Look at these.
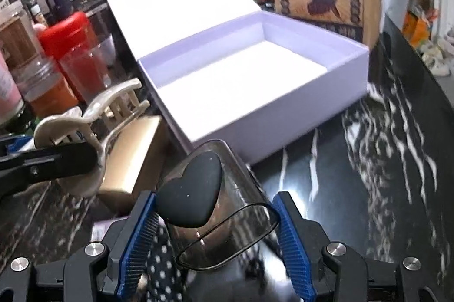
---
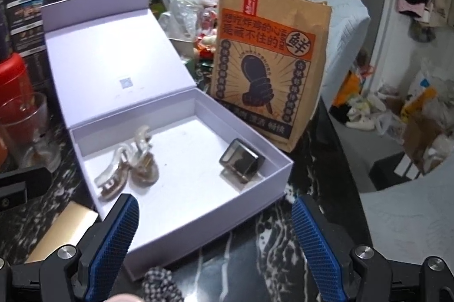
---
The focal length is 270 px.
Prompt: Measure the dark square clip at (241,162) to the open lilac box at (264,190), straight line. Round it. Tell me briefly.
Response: About 5 cm.

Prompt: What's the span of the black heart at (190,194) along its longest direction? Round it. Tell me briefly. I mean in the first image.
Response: Best guess, 3 cm.

